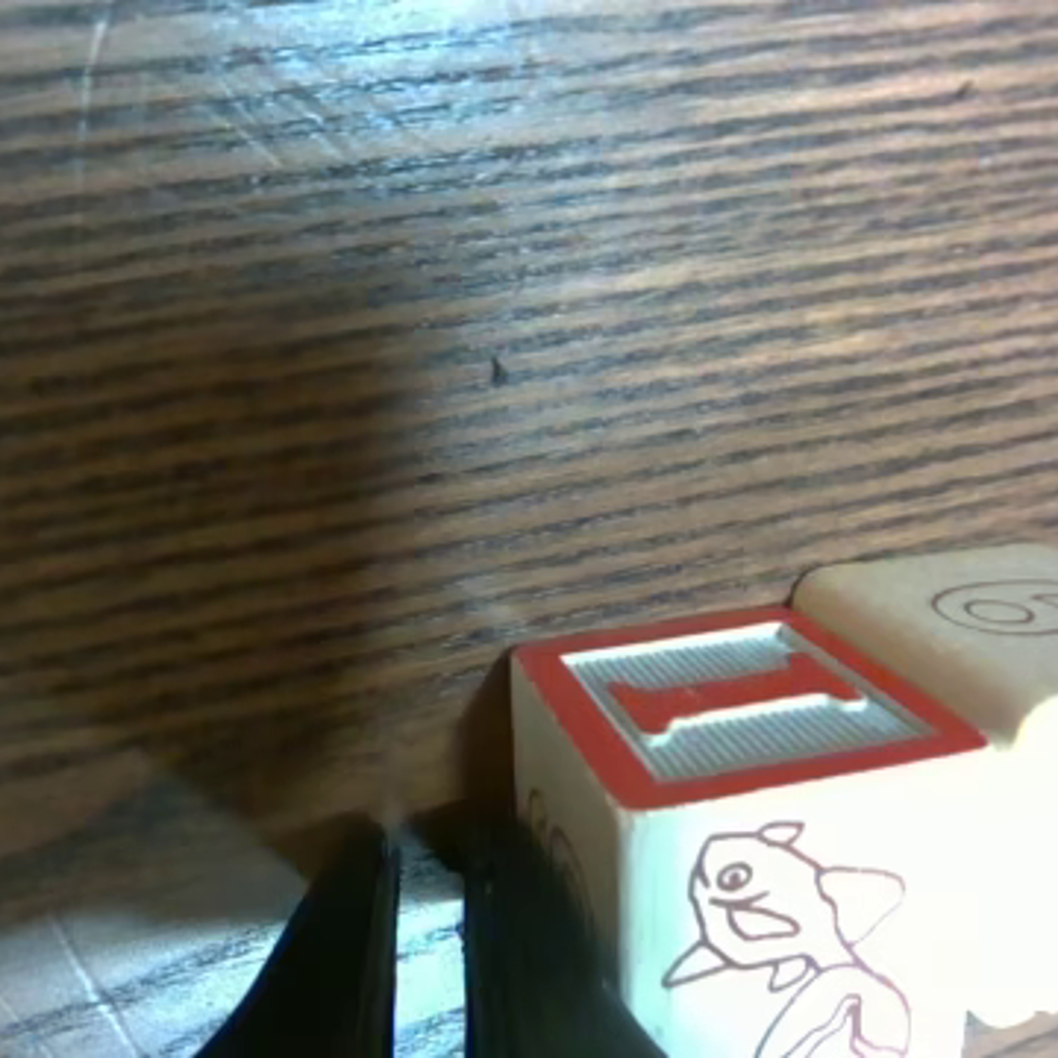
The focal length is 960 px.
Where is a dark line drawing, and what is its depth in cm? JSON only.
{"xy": [1006, 606], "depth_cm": 8.5}
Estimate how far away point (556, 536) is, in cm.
9.0
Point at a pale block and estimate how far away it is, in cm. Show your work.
Position in the image: (745, 774)
Edges: (536, 833), (974, 833)
Size in pixels = 974 - 536 = 438 px
Actual size ≈ 3.4 cm
Depth = focal length · actual size / size in pixels = 960 · 3.4 / 438 = 7.5 cm
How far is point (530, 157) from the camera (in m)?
0.080
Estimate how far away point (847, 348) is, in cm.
9.1
